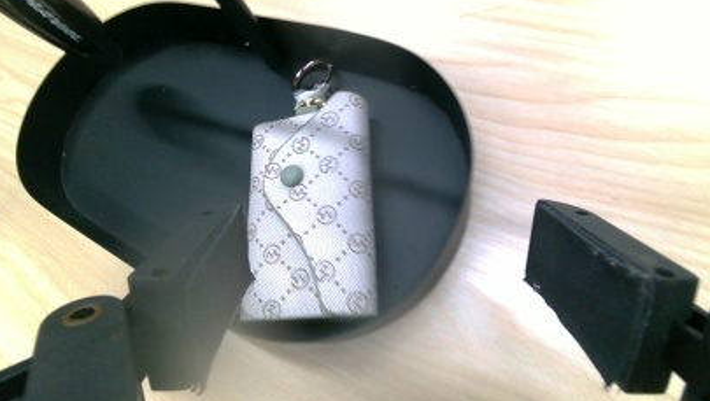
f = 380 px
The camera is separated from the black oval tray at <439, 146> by 189 mm.
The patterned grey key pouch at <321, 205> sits 169 mm from the camera.
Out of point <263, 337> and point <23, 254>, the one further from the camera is point <23, 254>.
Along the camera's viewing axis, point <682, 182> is 156 mm out.
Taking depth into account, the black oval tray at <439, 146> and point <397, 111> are 31 mm apart.
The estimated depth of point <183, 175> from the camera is 230 mm.
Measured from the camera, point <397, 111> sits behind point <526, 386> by 57 mm.
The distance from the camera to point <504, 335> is 153 mm.
